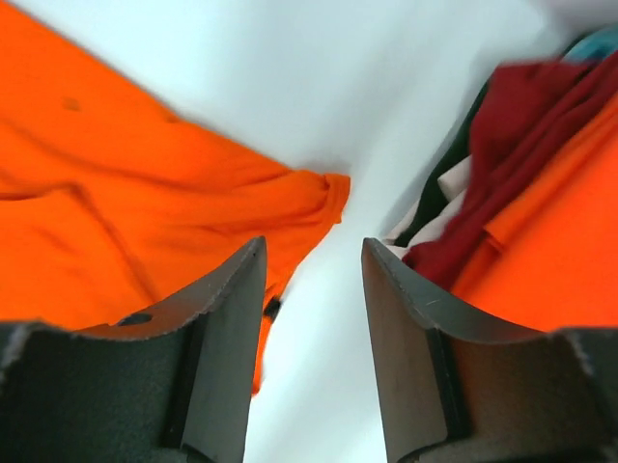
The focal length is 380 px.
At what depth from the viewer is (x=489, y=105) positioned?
25.9 cm

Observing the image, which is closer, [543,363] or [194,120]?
[543,363]

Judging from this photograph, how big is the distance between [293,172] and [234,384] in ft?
0.668

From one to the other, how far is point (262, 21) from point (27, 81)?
16.0 cm

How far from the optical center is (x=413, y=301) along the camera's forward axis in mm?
82

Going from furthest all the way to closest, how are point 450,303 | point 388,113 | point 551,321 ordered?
1. point 388,113
2. point 551,321
3. point 450,303

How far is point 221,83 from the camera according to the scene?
0.276 metres

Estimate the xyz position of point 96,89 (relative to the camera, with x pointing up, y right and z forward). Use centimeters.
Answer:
(9.8, -14.7, 25.9)

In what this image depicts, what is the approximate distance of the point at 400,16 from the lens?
28.7 centimetres

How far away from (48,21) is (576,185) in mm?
337

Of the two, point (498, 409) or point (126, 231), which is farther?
point (126, 231)

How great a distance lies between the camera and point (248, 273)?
10.6 centimetres

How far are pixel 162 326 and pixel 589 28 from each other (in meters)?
0.357

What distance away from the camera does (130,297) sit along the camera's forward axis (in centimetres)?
27.5

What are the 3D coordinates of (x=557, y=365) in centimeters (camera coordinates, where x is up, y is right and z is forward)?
(-1.2, 2.2, 3.6)

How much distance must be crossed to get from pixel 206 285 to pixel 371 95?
0.238 meters

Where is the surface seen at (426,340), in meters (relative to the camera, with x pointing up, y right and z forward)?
(-0.018, 0.019, 0.068)

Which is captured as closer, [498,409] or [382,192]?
[498,409]

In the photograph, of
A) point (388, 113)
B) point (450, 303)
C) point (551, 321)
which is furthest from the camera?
point (388, 113)

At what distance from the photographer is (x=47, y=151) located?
0.257m

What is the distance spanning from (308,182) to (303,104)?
58 mm

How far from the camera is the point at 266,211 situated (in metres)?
0.278

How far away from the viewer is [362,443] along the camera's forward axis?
1.049ft
